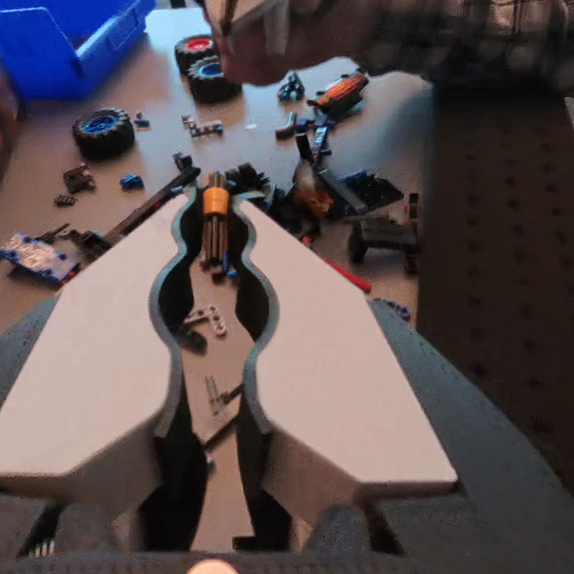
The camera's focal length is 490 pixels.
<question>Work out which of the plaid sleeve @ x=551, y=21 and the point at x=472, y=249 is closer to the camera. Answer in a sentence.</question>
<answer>The point at x=472, y=249 is the nearer one.</answer>
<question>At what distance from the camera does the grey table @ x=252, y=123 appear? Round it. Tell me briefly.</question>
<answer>45cm or so.</answer>
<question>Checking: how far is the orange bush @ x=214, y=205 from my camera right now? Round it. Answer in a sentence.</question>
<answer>That's 13cm.</answer>
